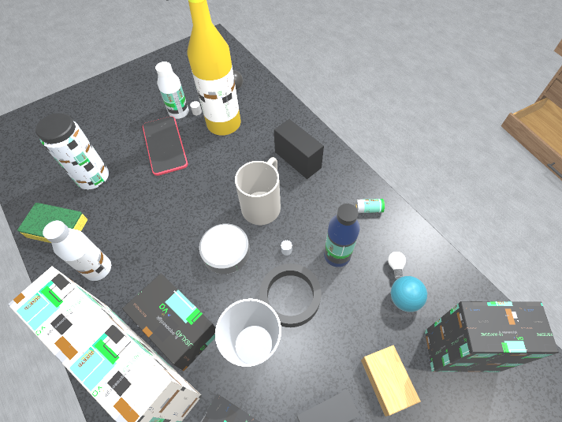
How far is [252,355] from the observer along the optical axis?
60.3cm

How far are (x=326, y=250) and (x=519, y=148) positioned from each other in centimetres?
167.5

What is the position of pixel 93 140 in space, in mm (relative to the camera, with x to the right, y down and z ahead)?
(-404, -153, 837)

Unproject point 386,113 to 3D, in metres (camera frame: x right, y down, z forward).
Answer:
(0.555, -0.510, 1.997)

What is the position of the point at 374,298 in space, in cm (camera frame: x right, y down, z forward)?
(15.8, 14.7, 64.6)

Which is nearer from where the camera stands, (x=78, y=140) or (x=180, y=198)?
(x=78, y=140)

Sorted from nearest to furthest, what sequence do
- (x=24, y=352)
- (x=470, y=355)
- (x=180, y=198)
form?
(x=470, y=355), (x=180, y=198), (x=24, y=352)

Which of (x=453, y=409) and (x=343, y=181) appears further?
(x=343, y=181)

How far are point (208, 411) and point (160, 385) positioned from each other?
0.543 feet

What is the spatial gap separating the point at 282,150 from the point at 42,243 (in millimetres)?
476

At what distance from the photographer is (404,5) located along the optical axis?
8.143ft

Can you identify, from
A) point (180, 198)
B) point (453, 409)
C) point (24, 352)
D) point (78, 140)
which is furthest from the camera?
point (24, 352)

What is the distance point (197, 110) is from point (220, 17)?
74.81 inches

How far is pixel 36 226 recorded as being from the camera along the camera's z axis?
2.291ft

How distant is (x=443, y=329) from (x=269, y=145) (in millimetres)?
484

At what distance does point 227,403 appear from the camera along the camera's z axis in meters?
0.56

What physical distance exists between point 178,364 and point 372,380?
0.924 feet

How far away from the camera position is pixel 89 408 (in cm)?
57.7

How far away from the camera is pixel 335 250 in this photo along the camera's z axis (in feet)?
2.04

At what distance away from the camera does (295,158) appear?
29.53 inches

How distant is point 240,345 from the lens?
0.61m

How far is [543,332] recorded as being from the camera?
0.46 meters
